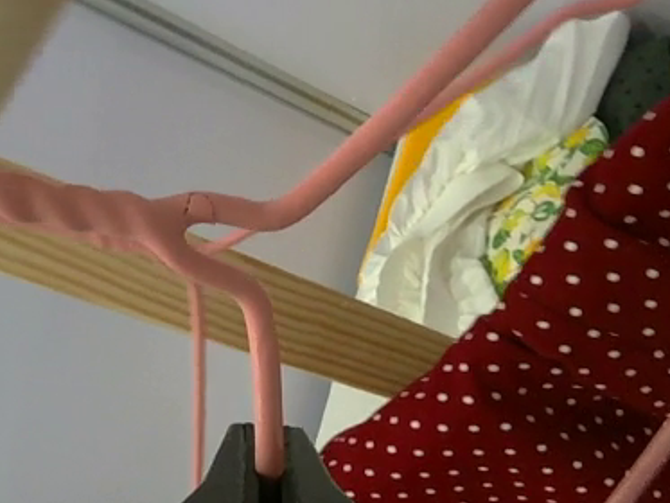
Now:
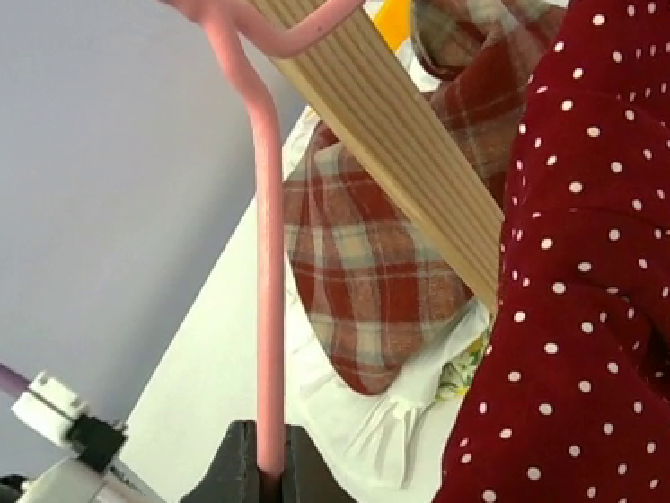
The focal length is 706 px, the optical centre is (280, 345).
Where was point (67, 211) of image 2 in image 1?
[175, 402]
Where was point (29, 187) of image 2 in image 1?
[137, 392]
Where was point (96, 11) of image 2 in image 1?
hidden
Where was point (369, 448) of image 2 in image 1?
out of view
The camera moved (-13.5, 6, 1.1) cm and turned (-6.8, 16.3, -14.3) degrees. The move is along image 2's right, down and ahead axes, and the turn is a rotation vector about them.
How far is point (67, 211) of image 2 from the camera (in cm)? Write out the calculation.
In image 1: (175, 402)
Lens distortion: small
Without the rotation = (175, 402) rotated by (6.8, -16.3, 14.3) degrees = (-45, 263)
Parallax in x = -45 − 67 = -112 px
Pixels from centre = -45 − 280 = -325 px
Depth = (focal length × move right − pixels from centre × move ahead) ÷ parallax = (706 × (-13.5) − (-325) × 1.1) ÷ (-112) = (-9531 − (-357.5)) ÷ (-112) = -9173.5 ÷ (-112) = 81.9 cm
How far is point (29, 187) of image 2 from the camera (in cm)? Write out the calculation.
In image 1: (137, 392)
Lens distortion: small
Without the rotation = (137, 392) rotated by (6.8, -16.3, 14.3) degrees = (-87, 241)
Parallax in x = -87 − 29 = -116 px
Pixels from centre = -87 − 280 = -367 px
Depth = (focal length × move right − pixels from centre × move ahead) ÷ parallax = (706 × (-13.5) − (-367) × 1.1) ÷ (-116) = (-9531 − (-403.7)) ÷ (-116) = -9127.3 ÷ (-116) = 78.7 cm
